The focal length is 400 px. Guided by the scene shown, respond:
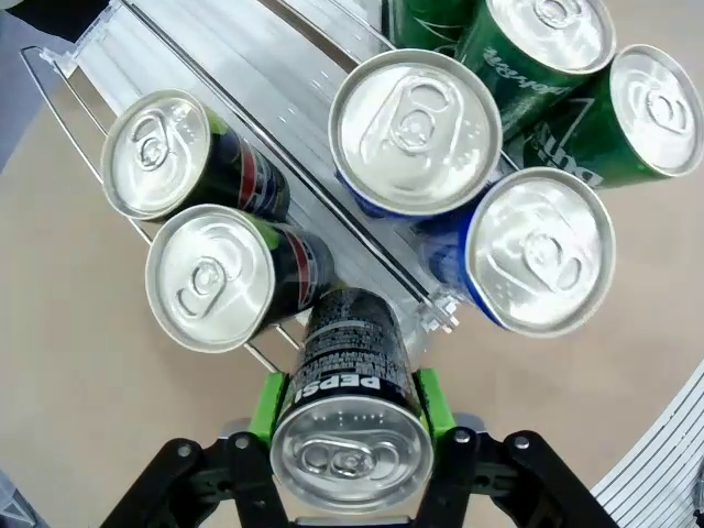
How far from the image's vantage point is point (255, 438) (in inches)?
4.07

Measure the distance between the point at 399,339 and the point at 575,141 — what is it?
11.1 centimetres

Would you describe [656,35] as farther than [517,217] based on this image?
Yes

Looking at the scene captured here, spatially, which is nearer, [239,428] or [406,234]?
[239,428]

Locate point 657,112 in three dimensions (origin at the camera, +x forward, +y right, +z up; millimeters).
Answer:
(106, 111, 56)

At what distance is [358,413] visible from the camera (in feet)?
0.33

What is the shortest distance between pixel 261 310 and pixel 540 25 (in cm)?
13.6

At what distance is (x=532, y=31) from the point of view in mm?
107

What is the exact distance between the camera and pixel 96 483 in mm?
284

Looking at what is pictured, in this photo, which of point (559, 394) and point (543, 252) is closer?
point (543, 252)

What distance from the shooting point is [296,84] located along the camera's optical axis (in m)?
0.24

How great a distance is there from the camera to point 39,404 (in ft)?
0.92

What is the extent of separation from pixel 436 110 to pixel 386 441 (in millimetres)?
98

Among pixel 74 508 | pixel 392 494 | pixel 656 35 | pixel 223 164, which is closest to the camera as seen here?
pixel 392 494

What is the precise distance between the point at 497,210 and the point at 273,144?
0.18 metres

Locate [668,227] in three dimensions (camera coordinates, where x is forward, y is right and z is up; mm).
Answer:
(244, 252, 32)

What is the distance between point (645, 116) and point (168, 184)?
6.68 inches

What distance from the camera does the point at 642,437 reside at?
25.6 centimetres

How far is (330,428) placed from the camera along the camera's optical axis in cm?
10.3

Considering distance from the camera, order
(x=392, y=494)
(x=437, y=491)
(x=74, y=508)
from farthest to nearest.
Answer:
1. (x=74, y=508)
2. (x=392, y=494)
3. (x=437, y=491)

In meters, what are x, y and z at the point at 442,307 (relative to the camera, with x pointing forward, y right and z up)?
(0.252, 0.058, -0.026)

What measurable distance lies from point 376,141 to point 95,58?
11.68 inches

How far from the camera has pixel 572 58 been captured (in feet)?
0.35
